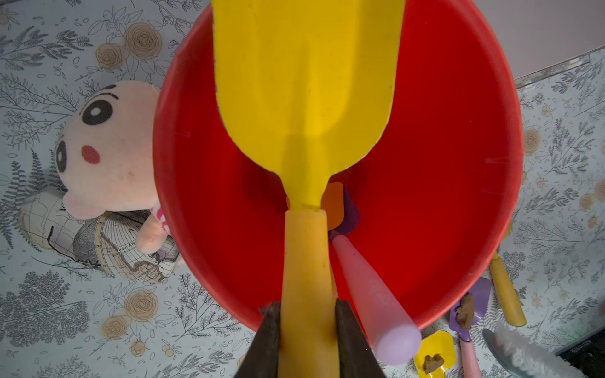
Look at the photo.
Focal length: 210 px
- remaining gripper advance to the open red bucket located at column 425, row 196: 9.9 centimetres
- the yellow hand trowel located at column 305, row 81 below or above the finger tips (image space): above
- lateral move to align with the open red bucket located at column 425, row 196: 10.3 centimetres to the right
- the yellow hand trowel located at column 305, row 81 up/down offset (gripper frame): 8.6 centimetres up
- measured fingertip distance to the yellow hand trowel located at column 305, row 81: 9.5 centimetres
